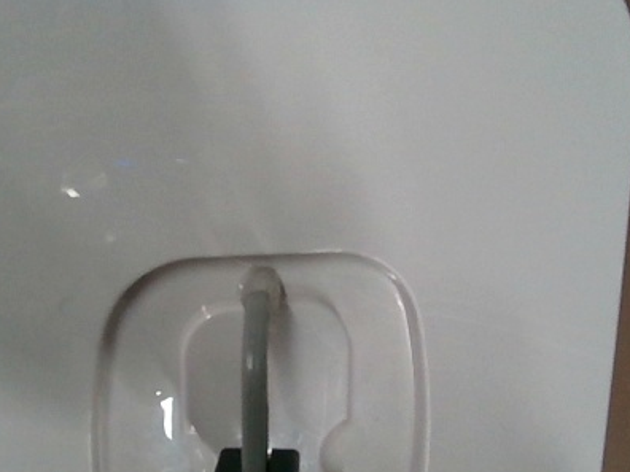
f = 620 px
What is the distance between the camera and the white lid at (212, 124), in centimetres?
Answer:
About 15.7 centimetres
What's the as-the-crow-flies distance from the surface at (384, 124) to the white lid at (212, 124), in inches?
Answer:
About 1.8 inches
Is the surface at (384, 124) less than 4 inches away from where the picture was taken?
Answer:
No
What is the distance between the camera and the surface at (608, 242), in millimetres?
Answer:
About 184 millimetres
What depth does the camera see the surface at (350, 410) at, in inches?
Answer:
About 7.1 inches
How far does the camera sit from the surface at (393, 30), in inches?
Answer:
About 6.4 inches
